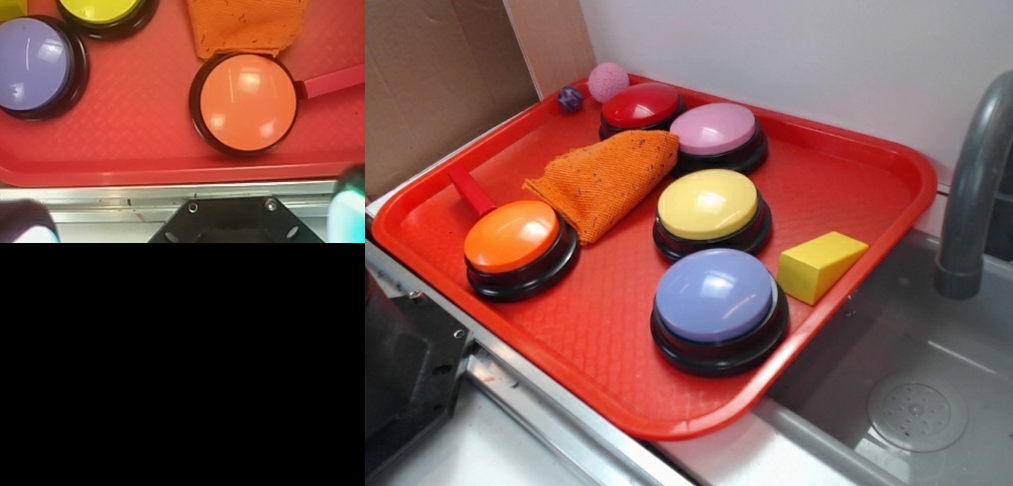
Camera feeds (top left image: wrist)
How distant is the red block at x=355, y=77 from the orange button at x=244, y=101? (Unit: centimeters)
Roughly 9.0 cm.
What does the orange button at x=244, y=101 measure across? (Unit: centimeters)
Roughly 8.2 cm.
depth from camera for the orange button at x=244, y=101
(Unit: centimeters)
Roughly 26.4 cm.
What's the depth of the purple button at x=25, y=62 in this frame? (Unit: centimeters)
Roughly 26.3 cm.
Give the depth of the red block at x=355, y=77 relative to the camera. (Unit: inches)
Roughly 10.8 in.
